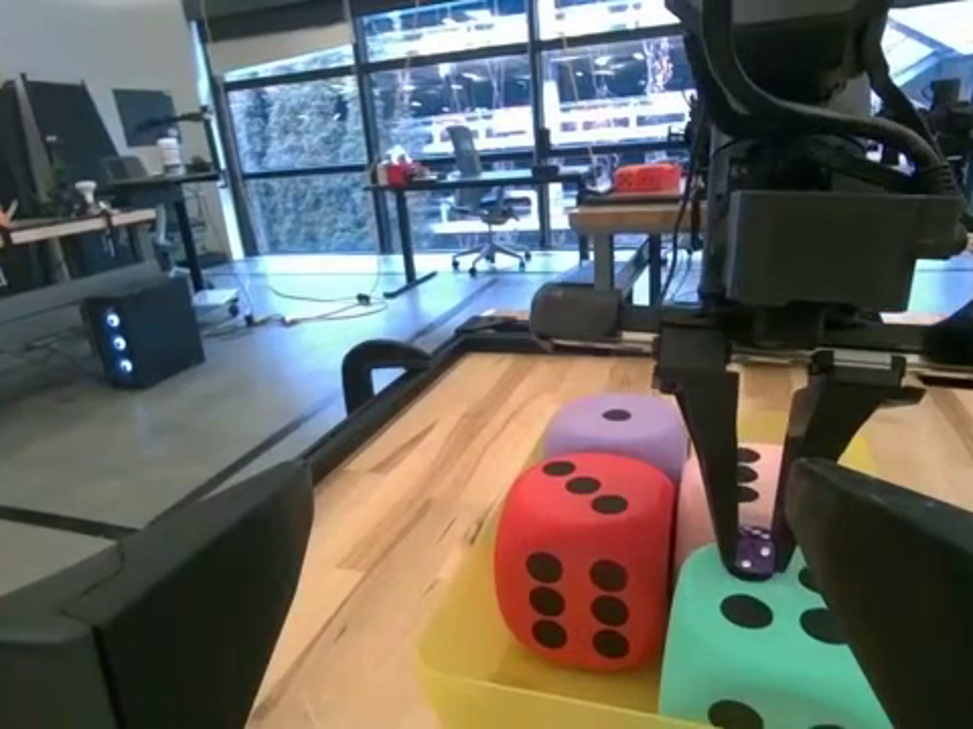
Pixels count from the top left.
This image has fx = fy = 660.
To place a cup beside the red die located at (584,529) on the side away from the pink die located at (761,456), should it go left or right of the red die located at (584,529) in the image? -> left
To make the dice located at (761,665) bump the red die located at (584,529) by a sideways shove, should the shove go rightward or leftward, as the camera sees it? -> leftward
